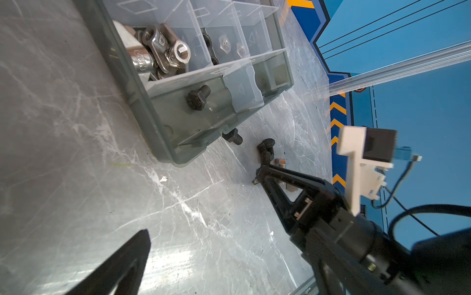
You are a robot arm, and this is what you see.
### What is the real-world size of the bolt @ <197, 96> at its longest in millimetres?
32mm

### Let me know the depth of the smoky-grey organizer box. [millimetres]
226mm

